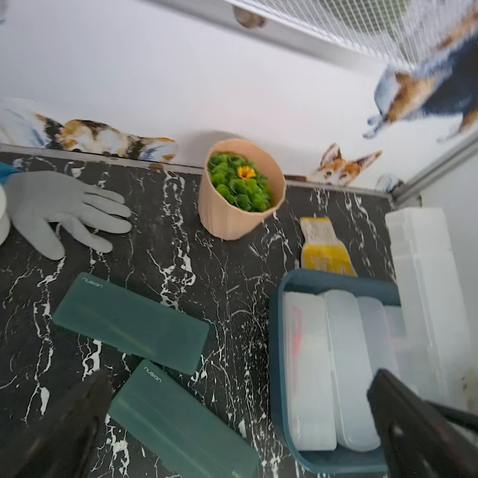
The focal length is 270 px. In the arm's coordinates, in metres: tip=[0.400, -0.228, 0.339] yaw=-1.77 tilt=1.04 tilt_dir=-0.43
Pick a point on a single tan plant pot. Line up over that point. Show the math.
Single tan plant pot: at (241, 190)
Where the gripper would land: (155, 395)
Error right in the picture ≈ 0.075 m
Error up in the picture ≈ 0.249 m
Picture right, in the arm's axes = (cos(yaw), sin(yaw)) = (cos(-1.77), sin(-1.77)) = (-0.198, -0.980)
Picture up, in the arm's axes = (-sin(yaw), cos(yaw)) = (0.980, -0.198)
Move = error right · picture right + error up · picture up = 0.075 · (-0.198, -0.980) + 0.249 · (0.980, -0.198) = (0.229, -0.123) m
Goal = tip + move = (0.400, -0.228) + (0.229, -0.123) = (0.629, -0.351) m
Distance to move = √(0.229² + (-0.123)²) = 0.260 m
Lined up already (within 0.02 m)? 0.260 ≥ 0.02, so no
